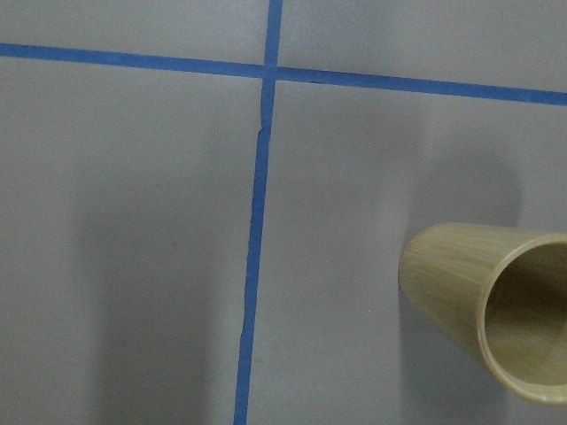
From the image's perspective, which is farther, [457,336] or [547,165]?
[547,165]

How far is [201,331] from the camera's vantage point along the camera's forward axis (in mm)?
324

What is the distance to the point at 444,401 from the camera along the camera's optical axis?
33.1 centimetres

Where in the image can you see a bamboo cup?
[496,305]

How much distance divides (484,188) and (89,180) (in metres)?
0.311

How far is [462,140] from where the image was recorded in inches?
12.75

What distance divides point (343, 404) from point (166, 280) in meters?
0.173

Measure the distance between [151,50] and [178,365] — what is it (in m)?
0.247

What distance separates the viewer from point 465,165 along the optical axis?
32.4cm

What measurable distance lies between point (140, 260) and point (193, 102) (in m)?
0.131

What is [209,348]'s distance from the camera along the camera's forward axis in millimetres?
324

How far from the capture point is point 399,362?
0.329 metres

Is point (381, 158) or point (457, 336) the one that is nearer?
point (457, 336)

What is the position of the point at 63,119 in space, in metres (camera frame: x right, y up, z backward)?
(-0.170, 0.070, -0.314)

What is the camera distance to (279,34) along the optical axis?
31.8 centimetres

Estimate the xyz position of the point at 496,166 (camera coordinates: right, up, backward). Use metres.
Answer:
(0.169, 0.035, -0.325)

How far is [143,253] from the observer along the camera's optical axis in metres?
0.320
